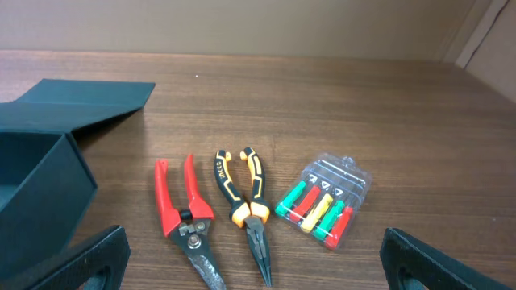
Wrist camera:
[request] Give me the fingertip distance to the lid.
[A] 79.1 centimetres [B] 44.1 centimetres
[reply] [B] 44.1 centimetres
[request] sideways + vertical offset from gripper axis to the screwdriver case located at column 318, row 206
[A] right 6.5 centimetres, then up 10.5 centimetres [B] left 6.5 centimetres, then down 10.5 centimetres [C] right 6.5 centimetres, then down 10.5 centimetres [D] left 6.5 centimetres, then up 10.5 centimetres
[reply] [C] right 6.5 centimetres, then down 10.5 centimetres
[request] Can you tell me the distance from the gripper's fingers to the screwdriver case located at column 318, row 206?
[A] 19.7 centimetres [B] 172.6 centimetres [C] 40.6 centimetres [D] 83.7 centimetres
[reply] [A] 19.7 centimetres
